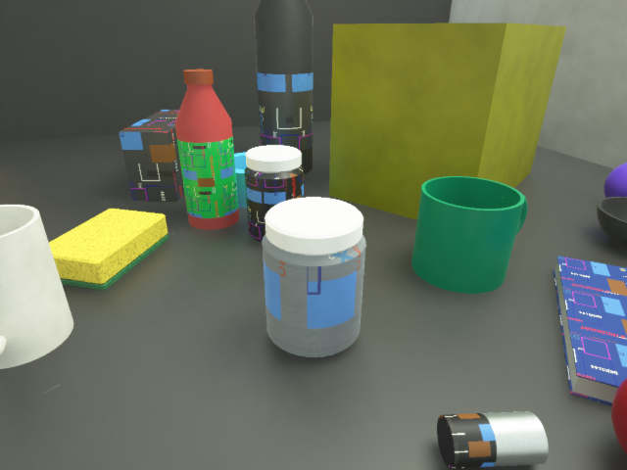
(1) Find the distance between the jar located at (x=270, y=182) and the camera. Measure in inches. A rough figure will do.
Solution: Around 16 in
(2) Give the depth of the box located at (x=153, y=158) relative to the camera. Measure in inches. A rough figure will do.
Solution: Around 21 in
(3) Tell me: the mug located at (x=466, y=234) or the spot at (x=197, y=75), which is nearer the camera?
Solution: The mug located at (x=466, y=234)
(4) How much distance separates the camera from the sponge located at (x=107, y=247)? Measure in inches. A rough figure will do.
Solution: Around 15 in
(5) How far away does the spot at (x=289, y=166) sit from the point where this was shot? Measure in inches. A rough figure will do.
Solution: Around 16 in
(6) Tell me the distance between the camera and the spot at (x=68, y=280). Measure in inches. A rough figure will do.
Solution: Around 15 in
